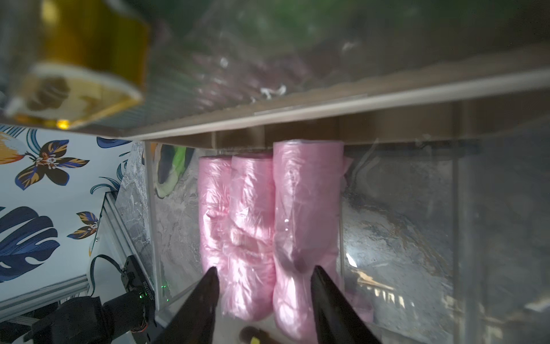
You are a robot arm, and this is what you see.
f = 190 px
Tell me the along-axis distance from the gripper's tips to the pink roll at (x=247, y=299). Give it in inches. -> Roughly 0.2 inches.
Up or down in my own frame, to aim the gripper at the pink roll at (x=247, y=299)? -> Down.
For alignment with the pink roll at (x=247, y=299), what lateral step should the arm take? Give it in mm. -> Left: 12 millimetres.
